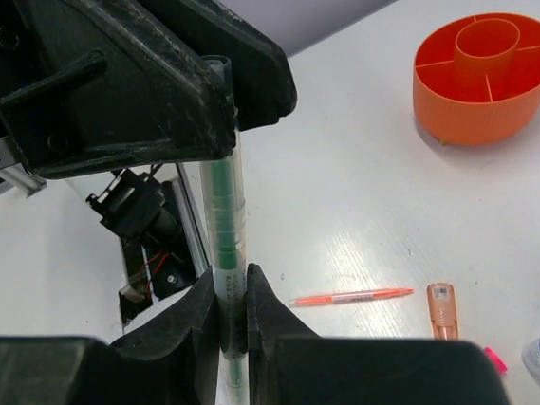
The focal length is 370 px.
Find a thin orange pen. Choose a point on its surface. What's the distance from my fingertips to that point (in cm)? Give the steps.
Where the fingertips would meet: at (234, 272), depth ≈ 14.9 cm
Thin orange pen: at (377, 294), depth ≈ 43.7 cm
Forward = object depth - fingertip depth = 43.7 - 14.9 = 28.8 cm
Right of the fingertips ≈ 15.6 cm
Down from the fingertips ≈ 6.3 cm
Straight-line distance = √(forward² + right² + down²) = √(28.8² + 15.6² + 6.3²) = 33.4 cm
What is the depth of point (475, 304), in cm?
39.8
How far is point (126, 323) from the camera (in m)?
0.537
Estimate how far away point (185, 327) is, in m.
0.084
